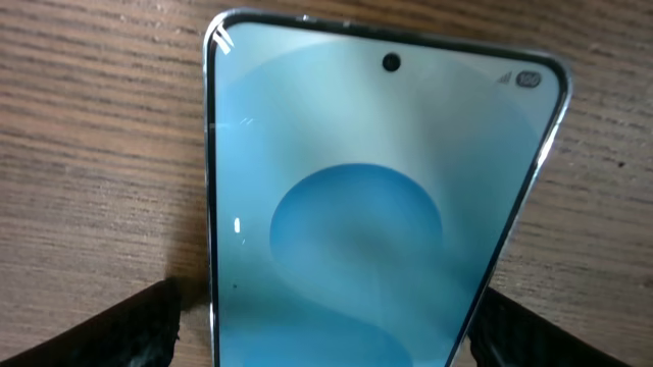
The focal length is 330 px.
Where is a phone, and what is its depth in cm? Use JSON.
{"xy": [382, 127], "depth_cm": 6.6}
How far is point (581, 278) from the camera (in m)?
0.092
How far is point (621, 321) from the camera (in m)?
0.098
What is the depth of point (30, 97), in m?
0.073
